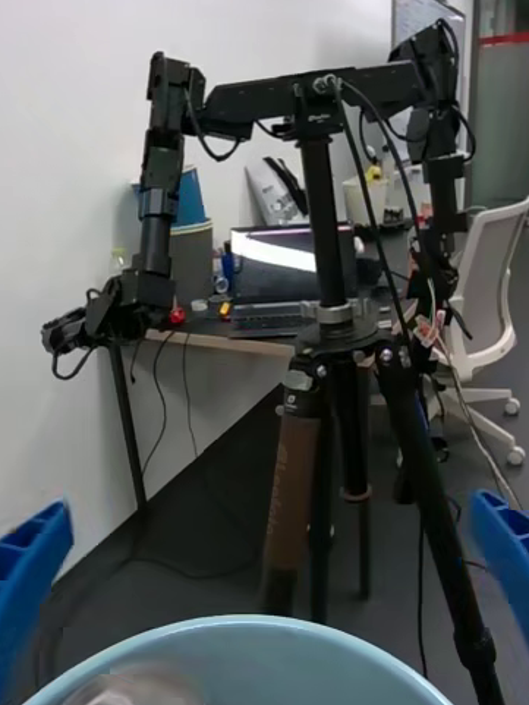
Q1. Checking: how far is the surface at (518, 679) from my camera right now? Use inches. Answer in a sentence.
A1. The camera is separated from the surface at (518, 679) by 50.8 inches.

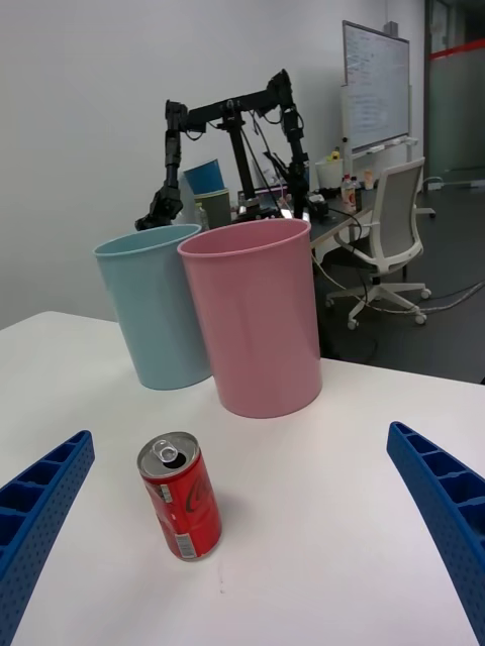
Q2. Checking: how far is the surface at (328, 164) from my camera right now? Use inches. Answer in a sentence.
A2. The camera is separated from the surface at (328, 164) by 110.4 inches.

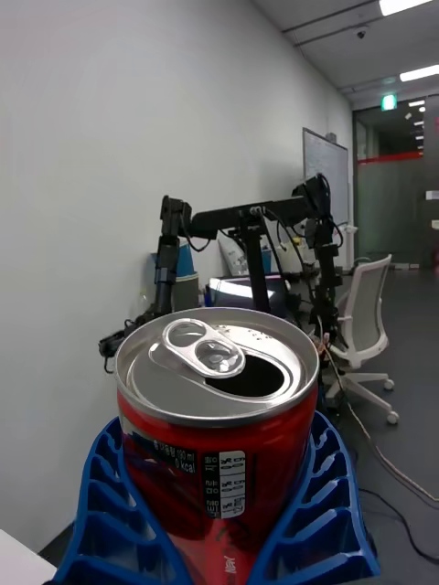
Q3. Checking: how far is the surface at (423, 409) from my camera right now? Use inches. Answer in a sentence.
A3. The camera is separated from the surface at (423, 409) by 83.9 inches.

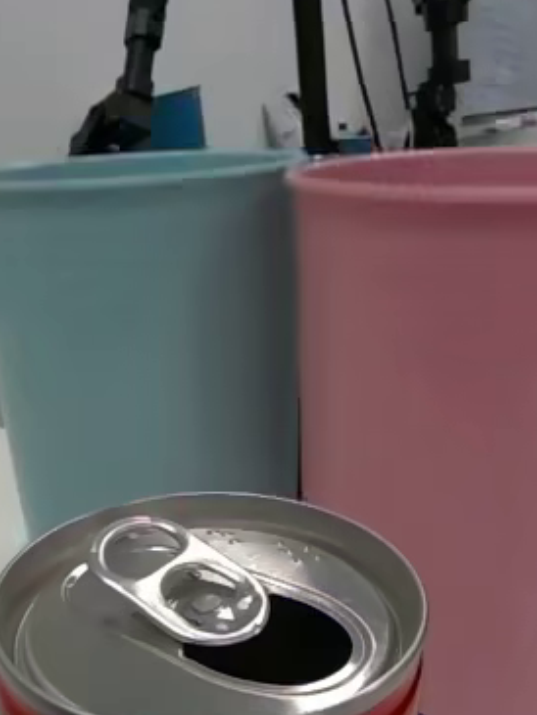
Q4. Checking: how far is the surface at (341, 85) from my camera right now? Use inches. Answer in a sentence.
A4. The camera is separated from the surface at (341, 85) by 112.4 inches.

